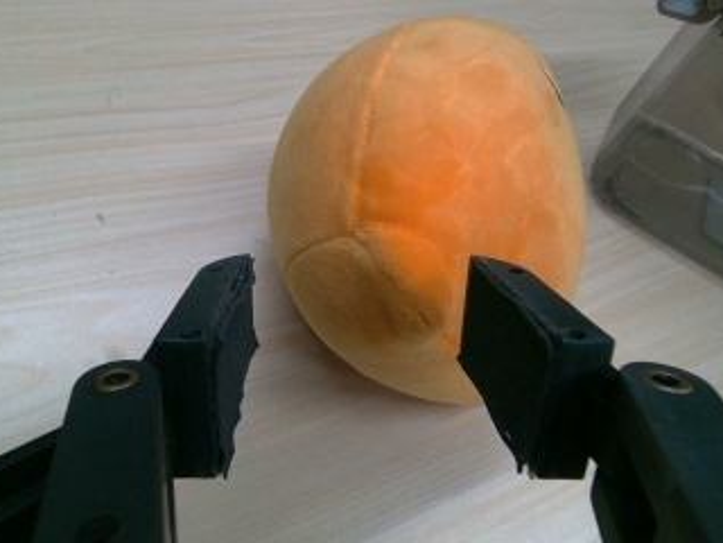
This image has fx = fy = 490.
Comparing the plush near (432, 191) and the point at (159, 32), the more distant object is the point at (159, 32).
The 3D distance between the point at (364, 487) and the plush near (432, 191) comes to 117 mm.
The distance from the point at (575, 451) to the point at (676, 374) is 19 mm.
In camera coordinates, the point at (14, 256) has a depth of 189 mm.
